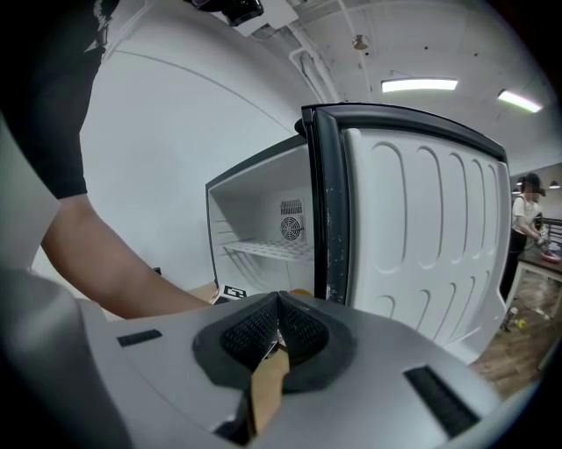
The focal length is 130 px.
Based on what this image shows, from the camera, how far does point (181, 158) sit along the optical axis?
21.15 inches

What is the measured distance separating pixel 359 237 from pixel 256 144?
3.661 ft

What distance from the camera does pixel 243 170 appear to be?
0.271 metres

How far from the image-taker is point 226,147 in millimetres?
745

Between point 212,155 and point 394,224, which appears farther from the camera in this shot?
point 212,155

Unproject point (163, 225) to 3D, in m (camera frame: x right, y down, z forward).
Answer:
(-0.539, 0.000, 0.492)

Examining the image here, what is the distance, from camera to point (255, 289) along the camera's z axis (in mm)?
505

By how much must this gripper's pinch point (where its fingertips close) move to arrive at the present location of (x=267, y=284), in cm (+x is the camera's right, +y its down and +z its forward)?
(-5.2, 20.0, 43.4)

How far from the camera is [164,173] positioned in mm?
480

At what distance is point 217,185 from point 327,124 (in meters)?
0.336

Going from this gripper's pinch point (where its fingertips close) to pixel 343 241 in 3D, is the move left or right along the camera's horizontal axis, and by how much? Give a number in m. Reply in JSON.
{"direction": "right", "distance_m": 0.067}

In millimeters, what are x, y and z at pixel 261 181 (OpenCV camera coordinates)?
(-50, -113, 322)

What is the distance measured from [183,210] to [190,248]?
0.637ft

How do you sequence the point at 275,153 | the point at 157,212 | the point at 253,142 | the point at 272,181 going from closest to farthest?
the point at 275,153 < the point at 272,181 < the point at 157,212 < the point at 253,142

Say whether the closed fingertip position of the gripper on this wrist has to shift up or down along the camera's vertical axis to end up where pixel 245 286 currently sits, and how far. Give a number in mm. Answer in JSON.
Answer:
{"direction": "down", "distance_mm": 193}

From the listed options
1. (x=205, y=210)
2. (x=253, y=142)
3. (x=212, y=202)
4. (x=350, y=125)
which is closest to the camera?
(x=350, y=125)

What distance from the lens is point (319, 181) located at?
0.413 feet

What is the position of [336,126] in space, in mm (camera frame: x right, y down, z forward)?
(56, -101, 110)

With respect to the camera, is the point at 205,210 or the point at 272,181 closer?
the point at 272,181

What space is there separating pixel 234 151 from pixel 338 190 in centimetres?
90.9

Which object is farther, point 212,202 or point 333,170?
point 212,202

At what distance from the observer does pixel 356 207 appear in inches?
4.45

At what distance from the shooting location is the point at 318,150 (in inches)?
4.76

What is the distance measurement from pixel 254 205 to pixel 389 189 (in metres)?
0.465

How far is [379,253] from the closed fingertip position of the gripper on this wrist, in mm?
117

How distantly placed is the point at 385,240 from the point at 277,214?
38.3 centimetres

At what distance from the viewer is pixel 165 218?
0.499 m
